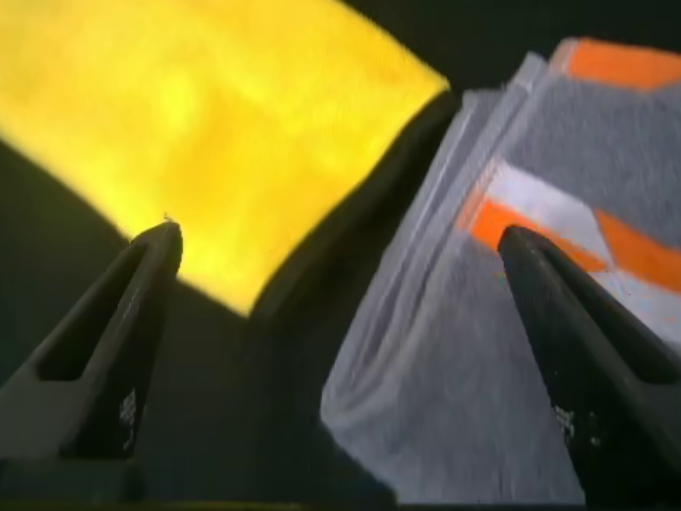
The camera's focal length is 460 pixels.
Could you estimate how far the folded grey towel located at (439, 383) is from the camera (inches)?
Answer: 6 inches
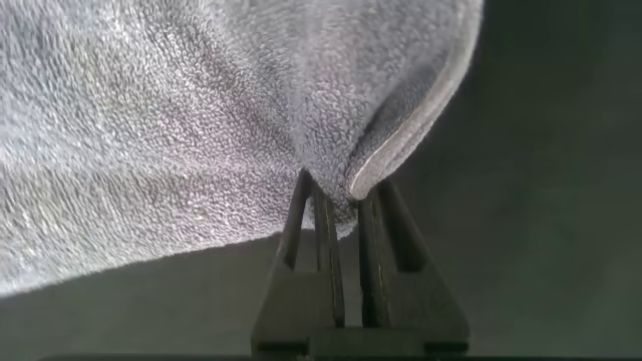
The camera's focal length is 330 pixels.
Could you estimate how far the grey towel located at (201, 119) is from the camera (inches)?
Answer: 5 inches
